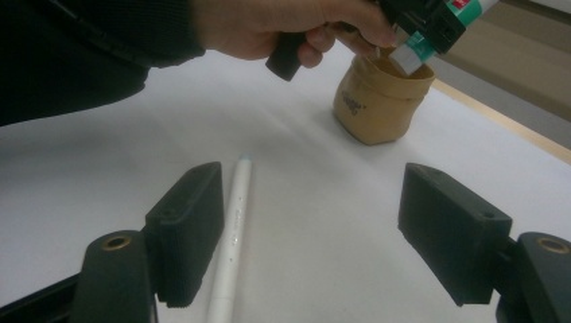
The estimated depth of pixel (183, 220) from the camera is 6.7 centimetres.
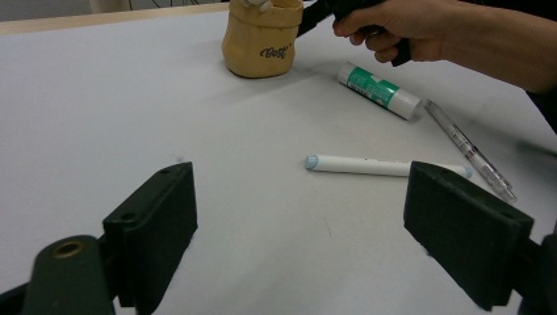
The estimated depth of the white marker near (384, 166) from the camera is 23.0 centimetres.
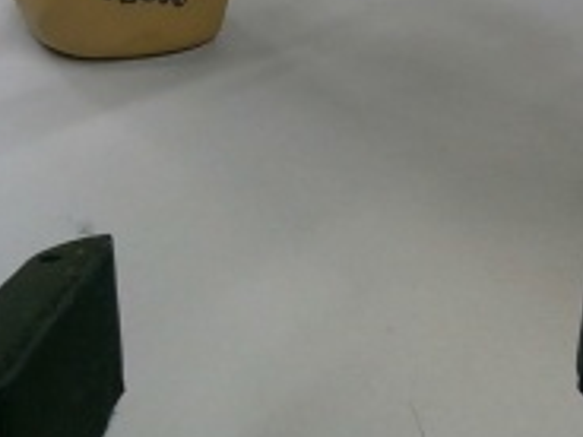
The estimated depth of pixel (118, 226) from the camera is 21.0 centimetres.
